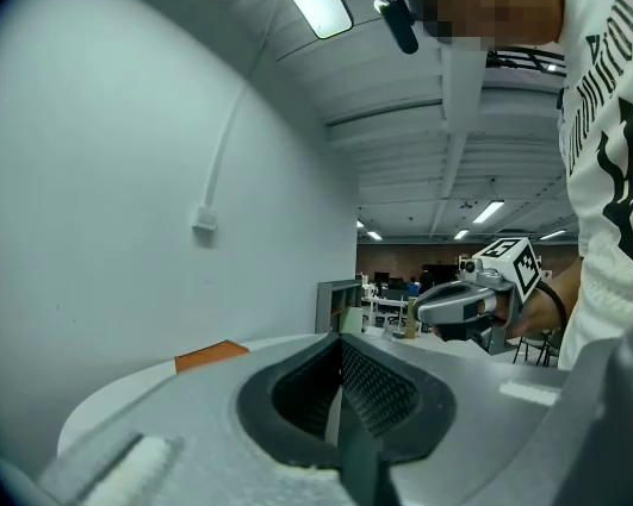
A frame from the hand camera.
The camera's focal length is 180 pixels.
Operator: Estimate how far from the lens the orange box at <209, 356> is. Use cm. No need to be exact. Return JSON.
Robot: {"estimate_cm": 59}
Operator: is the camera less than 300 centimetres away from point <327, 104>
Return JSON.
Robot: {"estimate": true}
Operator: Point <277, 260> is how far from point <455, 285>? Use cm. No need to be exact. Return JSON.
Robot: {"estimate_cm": 103}
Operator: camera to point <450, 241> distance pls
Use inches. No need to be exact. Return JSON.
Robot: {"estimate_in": 174}
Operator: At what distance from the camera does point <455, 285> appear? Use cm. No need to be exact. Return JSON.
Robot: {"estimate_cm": 22}
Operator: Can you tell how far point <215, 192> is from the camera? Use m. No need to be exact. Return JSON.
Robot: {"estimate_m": 0.76}
